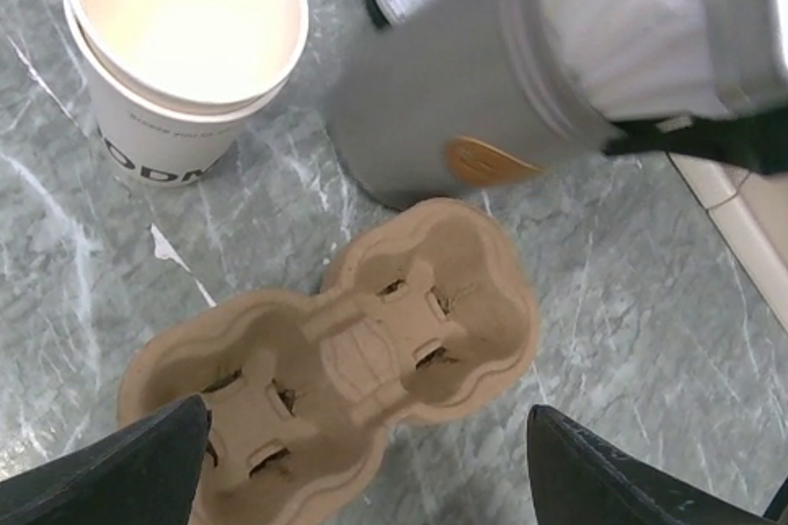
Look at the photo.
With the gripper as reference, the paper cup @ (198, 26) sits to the left.
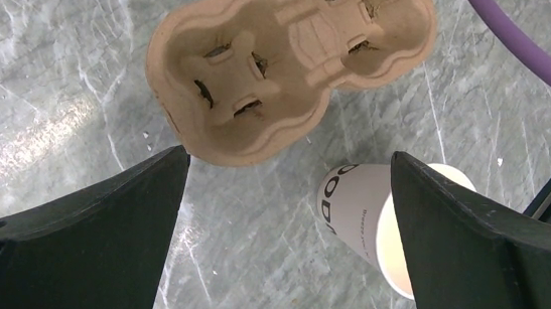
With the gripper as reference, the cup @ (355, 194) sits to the right.
